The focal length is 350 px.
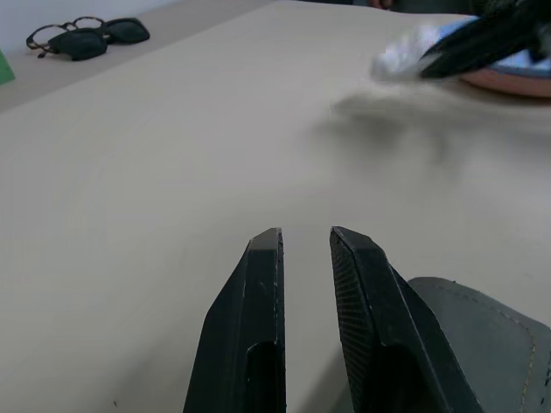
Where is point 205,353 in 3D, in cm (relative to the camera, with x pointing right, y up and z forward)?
(-1.2, -2.5, 5.9)

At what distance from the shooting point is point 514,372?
11.7cm

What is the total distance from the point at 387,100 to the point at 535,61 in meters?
0.110

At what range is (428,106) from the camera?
12.04 inches

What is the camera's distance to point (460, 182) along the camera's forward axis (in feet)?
0.747

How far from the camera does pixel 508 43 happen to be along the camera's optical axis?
0.766ft

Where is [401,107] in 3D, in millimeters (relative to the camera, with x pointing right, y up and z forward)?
(111, 88, 306)

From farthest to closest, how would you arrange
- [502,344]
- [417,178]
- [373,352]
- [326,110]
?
[326,110] → [417,178] → [502,344] → [373,352]

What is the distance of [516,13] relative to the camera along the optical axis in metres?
0.227

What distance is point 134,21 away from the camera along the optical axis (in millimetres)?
530

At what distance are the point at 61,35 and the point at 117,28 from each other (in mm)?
79

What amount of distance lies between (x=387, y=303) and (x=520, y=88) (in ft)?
1.089

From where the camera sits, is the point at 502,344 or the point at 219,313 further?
the point at 502,344

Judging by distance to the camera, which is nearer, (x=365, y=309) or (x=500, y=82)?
(x=365, y=309)

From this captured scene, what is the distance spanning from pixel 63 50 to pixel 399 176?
479 mm

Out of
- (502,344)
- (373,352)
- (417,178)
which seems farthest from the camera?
(417,178)

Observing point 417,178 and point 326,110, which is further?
point 326,110

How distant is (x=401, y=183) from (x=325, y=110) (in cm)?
11.4

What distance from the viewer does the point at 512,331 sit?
5.06 inches

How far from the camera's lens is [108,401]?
0.135 m

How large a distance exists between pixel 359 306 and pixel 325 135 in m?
0.227

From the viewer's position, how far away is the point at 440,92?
12.80 inches

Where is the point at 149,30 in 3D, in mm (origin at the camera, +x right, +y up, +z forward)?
(-207, 289, 563)
